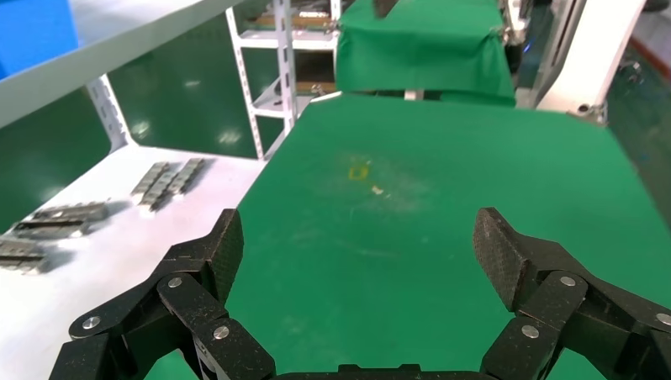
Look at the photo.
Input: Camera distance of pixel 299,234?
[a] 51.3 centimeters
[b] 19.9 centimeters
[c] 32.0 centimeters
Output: [a] 51.3 centimeters
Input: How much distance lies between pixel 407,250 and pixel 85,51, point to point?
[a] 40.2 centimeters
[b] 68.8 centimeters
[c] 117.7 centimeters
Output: [a] 40.2 centimeters
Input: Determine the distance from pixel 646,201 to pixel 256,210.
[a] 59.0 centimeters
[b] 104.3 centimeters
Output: [a] 59.0 centimeters
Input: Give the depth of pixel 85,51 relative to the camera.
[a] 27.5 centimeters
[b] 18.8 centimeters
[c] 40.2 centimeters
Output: [a] 27.5 centimeters
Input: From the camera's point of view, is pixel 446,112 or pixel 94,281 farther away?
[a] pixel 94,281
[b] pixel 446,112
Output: [b] pixel 446,112
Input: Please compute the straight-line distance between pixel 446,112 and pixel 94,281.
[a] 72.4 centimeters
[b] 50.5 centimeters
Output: [a] 72.4 centimeters
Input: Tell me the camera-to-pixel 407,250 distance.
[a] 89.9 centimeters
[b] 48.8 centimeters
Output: [b] 48.8 centimeters
